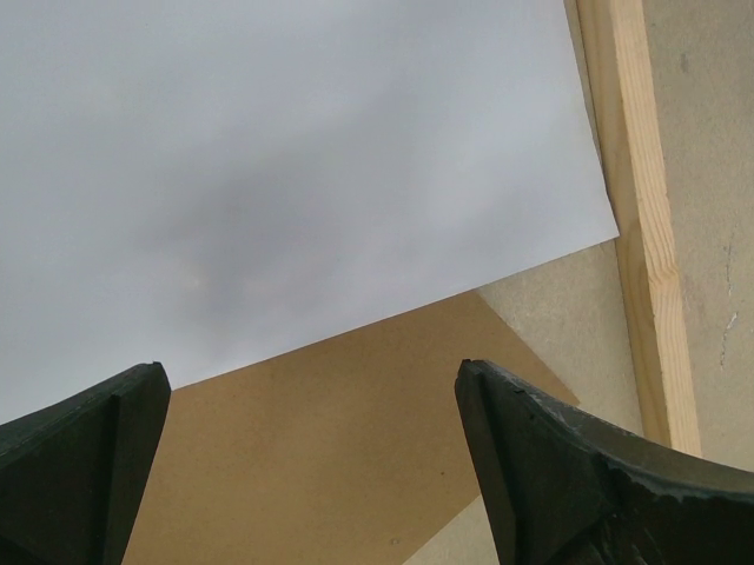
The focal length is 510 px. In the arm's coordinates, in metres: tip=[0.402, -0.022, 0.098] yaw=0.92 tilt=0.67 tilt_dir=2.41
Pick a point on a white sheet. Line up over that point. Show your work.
White sheet: pixel (182, 183)
Where the gripper would land: (311, 314)
Gap right in the image ≈ -0.054 m
Gap up in the image ≈ 0.058 m
Image right, in the arm's axes = (cos(yaw), sin(yaw)) = (cos(0.92), sin(0.92)) = (0.606, 0.796)
Image up, in the arm's axes = (-sin(yaw), cos(yaw)) = (-0.796, 0.606)
Move = gap right · image right + gap up · image up = -0.054 · (0.606, 0.796) + 0.058 · (-0.796, 0.606) = (-0.079, -0.008) m
Goal = tip + move = (0.402, -0.022) + (-0.079, -0.008) = (0.323, -0.030) m
Distance to move = √((-0.079)² + (-0.008)²) = 0.079 m
Lined up already (within 0.02 m)? 0.079 ≥ 0.02, so no
